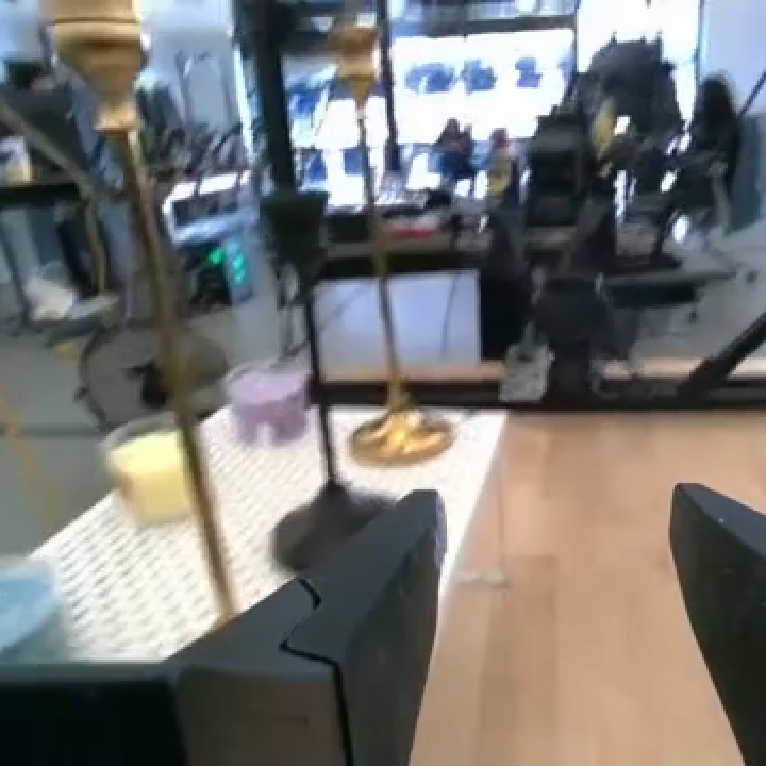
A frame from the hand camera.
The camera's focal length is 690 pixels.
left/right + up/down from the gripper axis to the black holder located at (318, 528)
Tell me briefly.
You'd move 0.092 m left and 0.120 m down.
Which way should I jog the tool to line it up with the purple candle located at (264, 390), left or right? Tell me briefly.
Going by the photo, left.
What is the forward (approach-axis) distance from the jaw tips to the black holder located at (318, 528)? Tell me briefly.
The black holder located at (318, 528) is 0.191 m ahead.
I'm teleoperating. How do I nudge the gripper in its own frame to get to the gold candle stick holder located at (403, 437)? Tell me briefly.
Shift 0.064 m left, 0.121 m down and 0.302 m forward.
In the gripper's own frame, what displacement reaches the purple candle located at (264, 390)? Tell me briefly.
Go 0.157 m left, 0.099 m down and 0.328 m forward.
